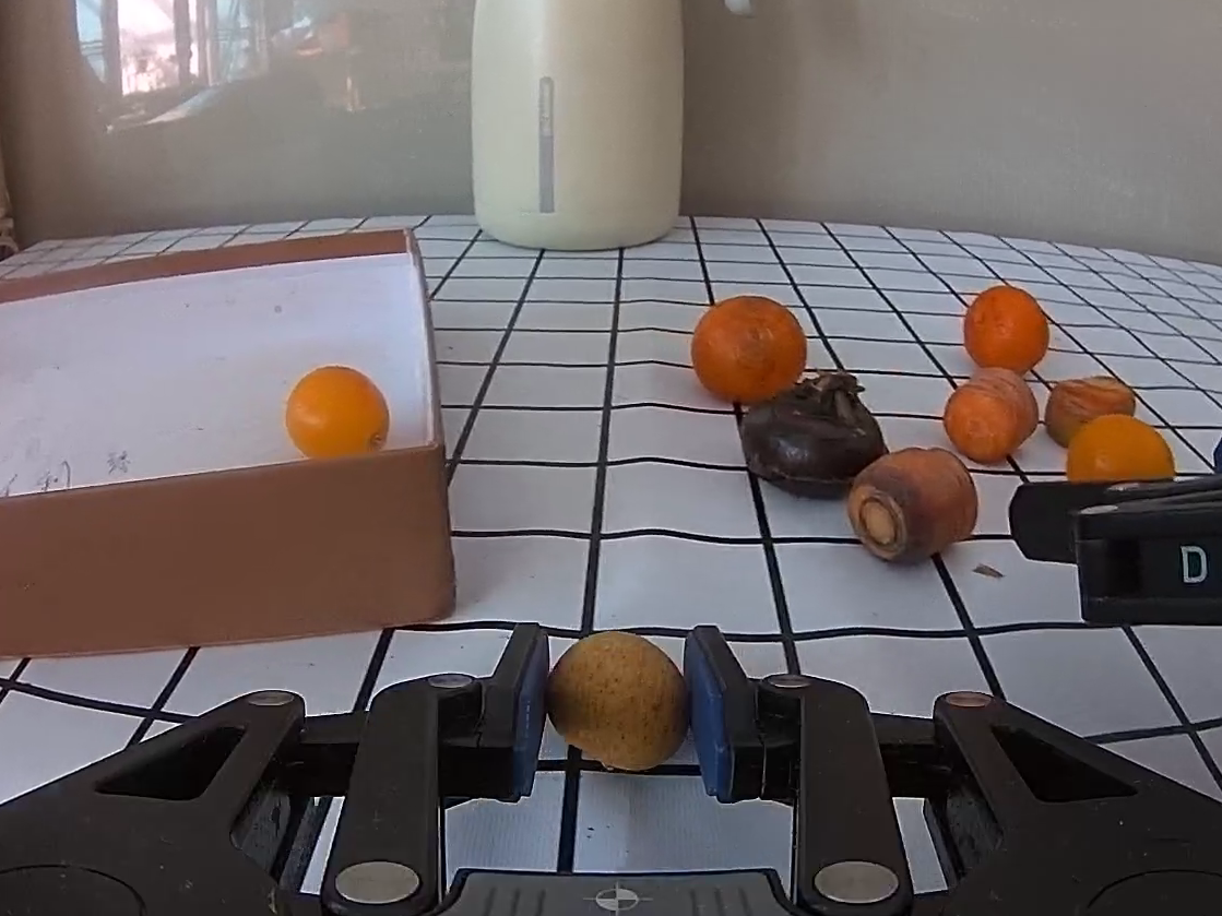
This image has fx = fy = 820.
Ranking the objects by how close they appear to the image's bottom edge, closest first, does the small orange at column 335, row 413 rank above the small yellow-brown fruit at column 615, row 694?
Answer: no
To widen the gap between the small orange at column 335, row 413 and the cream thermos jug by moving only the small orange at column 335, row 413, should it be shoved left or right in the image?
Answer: left
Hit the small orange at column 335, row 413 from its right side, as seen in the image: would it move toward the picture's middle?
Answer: no
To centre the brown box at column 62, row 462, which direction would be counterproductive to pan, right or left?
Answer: right
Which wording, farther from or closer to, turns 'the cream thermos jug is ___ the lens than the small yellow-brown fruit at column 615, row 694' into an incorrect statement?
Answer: closer to
